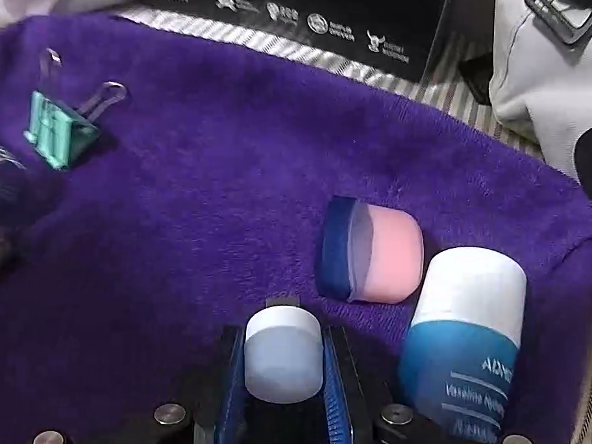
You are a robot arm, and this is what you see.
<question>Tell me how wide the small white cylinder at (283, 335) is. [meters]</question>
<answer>0.022 m</answer>
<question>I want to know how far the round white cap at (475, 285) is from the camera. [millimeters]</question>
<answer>106 mm</answer>
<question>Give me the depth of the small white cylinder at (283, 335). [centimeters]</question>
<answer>10.9 cm</answer>
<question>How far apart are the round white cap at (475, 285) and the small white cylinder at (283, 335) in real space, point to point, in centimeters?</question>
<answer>5.7 cm</answer>
